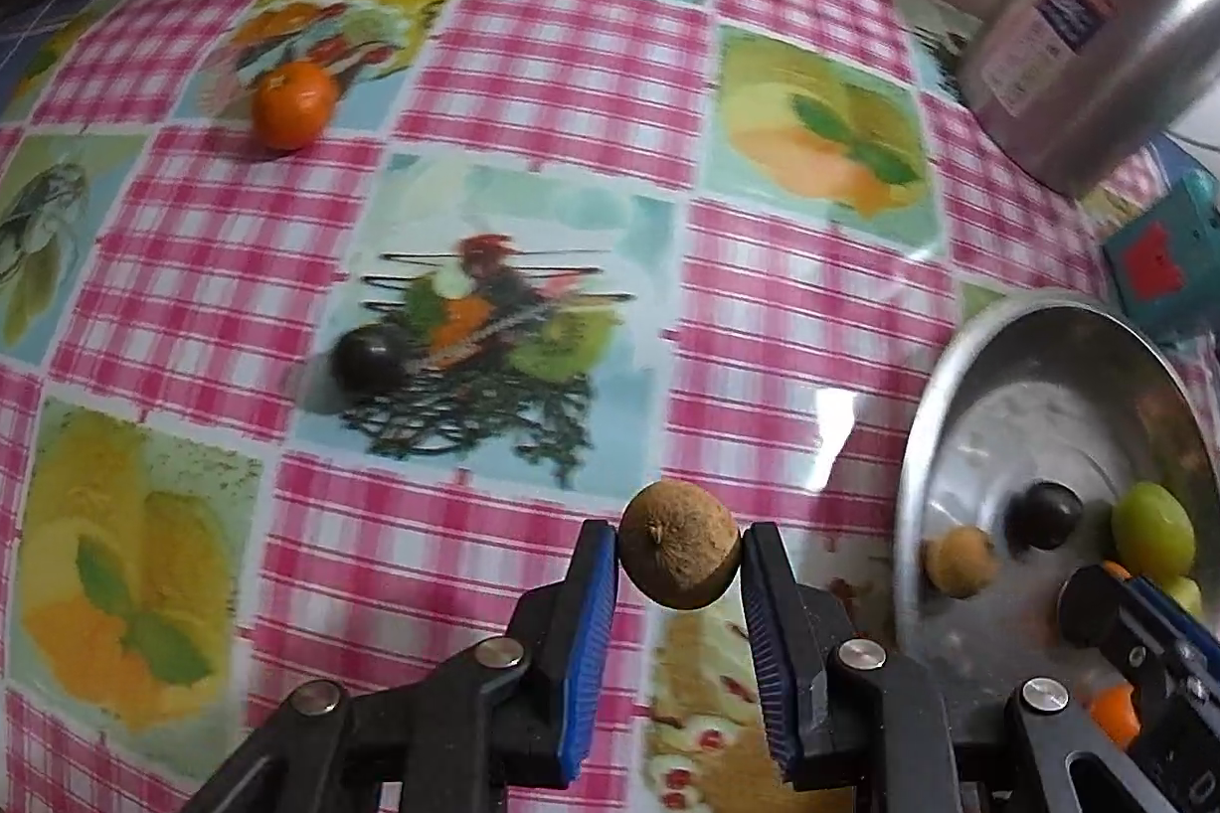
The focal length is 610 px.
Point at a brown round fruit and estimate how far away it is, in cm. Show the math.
Pixel: (674, 531)
Edge pixels: (632, 498), (724, 590)
Size in the image = √((724 - 632)² + (590 - 498)²) = 130 px
Real size ≈ 2.6 cm
Depth = focal length × real size / size in the image = 610 × 2.6 / 130 = 12.2 cm
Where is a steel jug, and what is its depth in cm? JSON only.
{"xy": [1072, 74], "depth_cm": 24.2}
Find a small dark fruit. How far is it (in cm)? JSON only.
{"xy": [1045, 513], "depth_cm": 20.5}
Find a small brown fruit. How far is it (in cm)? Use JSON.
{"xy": [961, 558], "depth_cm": 18.8}
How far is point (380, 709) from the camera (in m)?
0.069
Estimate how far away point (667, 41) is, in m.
0.259
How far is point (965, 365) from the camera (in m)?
0.201
